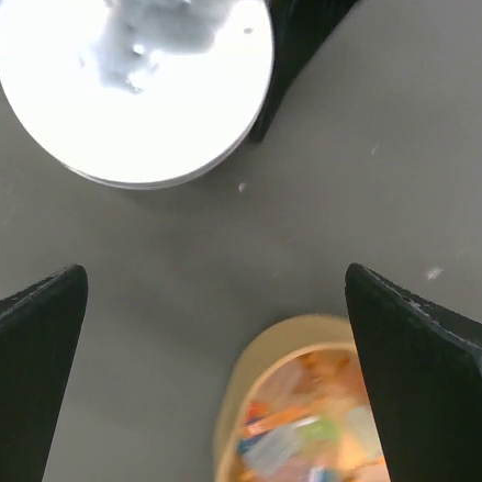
Which way, and how far, should the hand shift sideways to be centered on the round silvery lid at (134, 58)? -> 2.3 cm left
Along the gripper's pointing direction, how far is the fingertip plane from the round silvery lid at (134, 58)? -> about 3.7 cm
